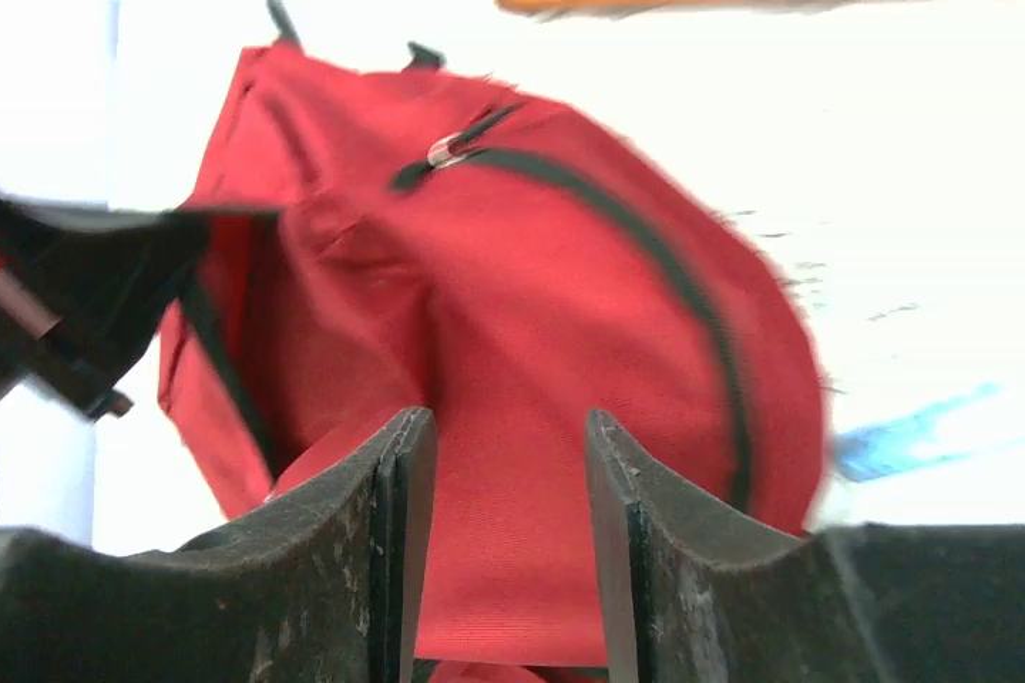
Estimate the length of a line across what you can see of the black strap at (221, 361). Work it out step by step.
Physical span: about 10.7 cm
Opposite edges: (187, 286), (273, 474)
Span in the image = sqrt((273 - 187)^2 + (474 - 286)^2) = 207 px
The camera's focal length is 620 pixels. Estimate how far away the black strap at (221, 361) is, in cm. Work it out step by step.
Distance = focal length * physical span / span in the image = 620 * 10.7 / 207 = 32.0 cm
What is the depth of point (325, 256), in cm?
27.6
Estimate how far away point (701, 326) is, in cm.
22.7
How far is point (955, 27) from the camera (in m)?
0.253
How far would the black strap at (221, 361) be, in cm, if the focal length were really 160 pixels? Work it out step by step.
Distance = focal length * physical span / span in the image = 160 * 10.7 / 207 = 8.3 cm
